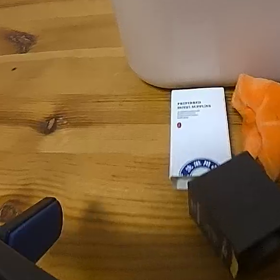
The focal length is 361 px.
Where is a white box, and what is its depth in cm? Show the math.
Position in the image: (198, 133)
Edge pixels: (169, 138), (229, 138)
Size in pixels = 229 − 169 = 60 px
True size ≈ 3.2 cm
Depth = focal length × true size / size in pixels = 361 × 3.2 / 60 = 19.3 cm
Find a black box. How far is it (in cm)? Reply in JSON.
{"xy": [239, 211], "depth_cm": 14.6}
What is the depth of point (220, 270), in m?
0.16
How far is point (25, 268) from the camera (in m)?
0.07
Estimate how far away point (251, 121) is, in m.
0.19
